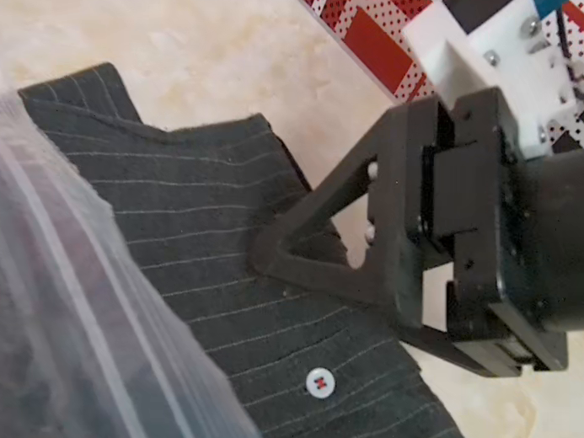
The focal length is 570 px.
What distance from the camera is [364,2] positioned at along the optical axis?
19.71 inches

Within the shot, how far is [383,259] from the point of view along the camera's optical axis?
173 millimetres

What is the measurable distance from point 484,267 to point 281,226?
8.0cm

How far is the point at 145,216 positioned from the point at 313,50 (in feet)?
0.741

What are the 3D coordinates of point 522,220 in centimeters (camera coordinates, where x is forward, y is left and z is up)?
(17.7, -7.2, -0.1)

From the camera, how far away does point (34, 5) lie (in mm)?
323

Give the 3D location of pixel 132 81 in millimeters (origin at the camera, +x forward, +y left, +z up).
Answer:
(318, 85, 67)

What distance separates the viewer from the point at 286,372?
209 mm

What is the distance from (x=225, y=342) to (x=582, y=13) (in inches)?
13.05

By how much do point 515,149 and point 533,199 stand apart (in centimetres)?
1.9

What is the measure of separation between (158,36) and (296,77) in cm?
8.8

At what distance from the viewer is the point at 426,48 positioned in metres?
0.228

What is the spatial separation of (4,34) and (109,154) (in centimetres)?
10.4

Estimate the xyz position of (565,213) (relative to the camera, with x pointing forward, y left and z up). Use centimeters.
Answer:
(17.0, -8.3, 0.1)

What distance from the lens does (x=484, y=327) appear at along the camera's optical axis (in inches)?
6.99

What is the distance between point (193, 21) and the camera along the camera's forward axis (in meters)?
0.375

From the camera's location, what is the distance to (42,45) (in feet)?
1.003

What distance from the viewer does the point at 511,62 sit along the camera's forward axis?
0.727 feet
